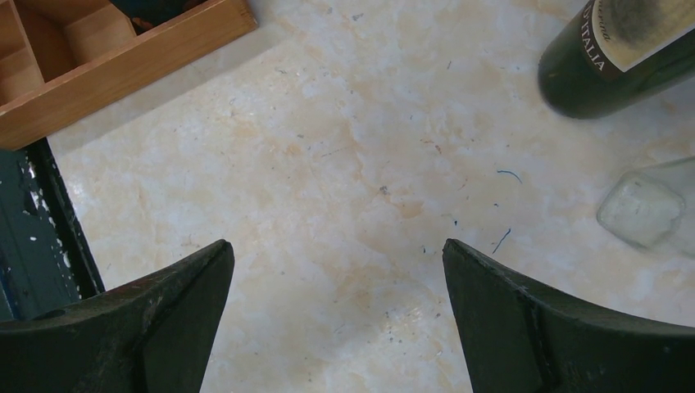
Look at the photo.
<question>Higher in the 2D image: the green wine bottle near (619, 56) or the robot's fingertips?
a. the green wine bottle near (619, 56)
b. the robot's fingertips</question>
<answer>a.</answer>
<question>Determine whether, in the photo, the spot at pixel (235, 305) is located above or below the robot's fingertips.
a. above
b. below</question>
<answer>b.</answer>
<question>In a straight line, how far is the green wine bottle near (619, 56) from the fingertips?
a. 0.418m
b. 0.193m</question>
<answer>b.</answer>
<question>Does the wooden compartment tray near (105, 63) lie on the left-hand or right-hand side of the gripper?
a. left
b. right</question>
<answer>a.</answer>
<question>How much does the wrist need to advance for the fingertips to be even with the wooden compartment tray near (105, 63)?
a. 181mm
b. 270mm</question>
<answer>a.</answer>
